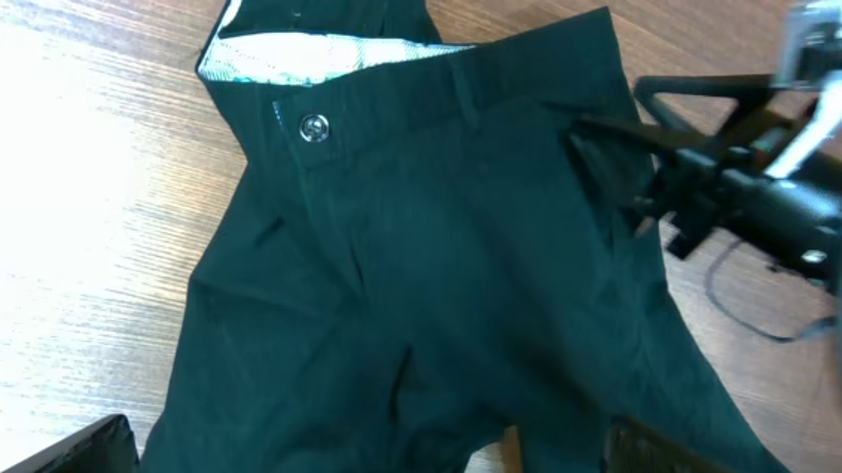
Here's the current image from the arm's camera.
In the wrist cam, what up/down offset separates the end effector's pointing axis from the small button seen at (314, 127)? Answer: I'd say 2.0 cm up.
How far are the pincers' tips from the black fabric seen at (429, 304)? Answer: Something like 23.0 cm.
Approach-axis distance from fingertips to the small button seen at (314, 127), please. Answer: The small button seen at (314, 127) is 23.2 cm ahead.
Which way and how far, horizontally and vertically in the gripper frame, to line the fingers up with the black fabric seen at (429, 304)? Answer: To center the black fabric seen at (429, 304) on the tool axis, the gripper moves 3.7 cm right and 9.1 cm down.
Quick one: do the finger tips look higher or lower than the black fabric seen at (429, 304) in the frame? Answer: The finger tips are lower in the frame.
